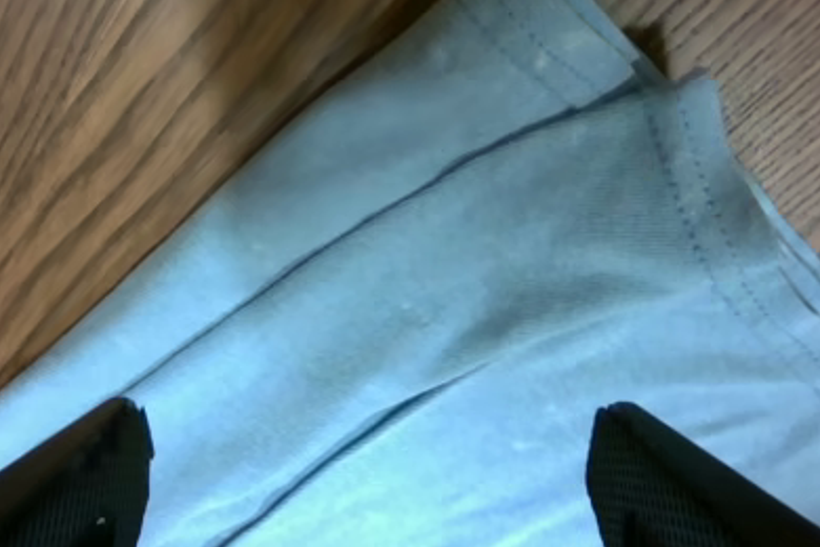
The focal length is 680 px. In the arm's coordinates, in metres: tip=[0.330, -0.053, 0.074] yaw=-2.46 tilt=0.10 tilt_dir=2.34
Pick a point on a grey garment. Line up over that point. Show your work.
Grey garment: pixel (497, 253)
Where the gripper would land: (367, 166)
Offset right in the picture ≈ 0.033 m
Offset up in the picture ≈ -0.026 m
Picture right, in the arm's axes = (cos(yaw), sin(yaw)) = (cos(-2.46), sin(-2.46)) = (-0.777, -0.630)
Picture up, in the arm's axes = (-sin(yaw), cos(yaw)) = (0.630, -0.777)
Move = offset right * picture right + offset up * picture up = 0.033 * (-0.777, -0.630) + (-0.026) * (0.630, -0.777) = (-0.042, -0.001) m
New position = tip + move = (0.330, -0.053) + (-0.042, -0.001) = (0.288, -0.054) m
Length of the move = sqrt((-0.042)^2 + (-0.001)^2) = 0.042 m
Lined up already (within 0.02 m)? 0.042 >= 0.02, so no
